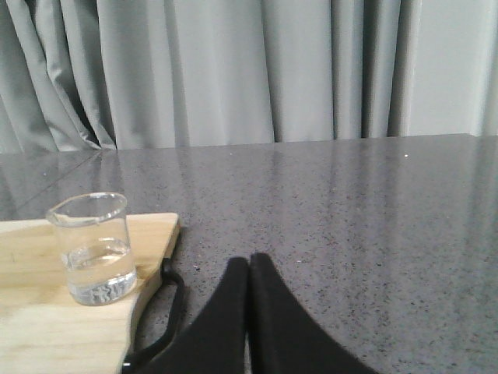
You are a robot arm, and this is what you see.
**Question:** How far is the wooden board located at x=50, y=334 from the end effector fingertips in inches? Use a full sentence.
**Answer:** Distance from the claw tips to the wooden board is estimated at 6.8 inches.

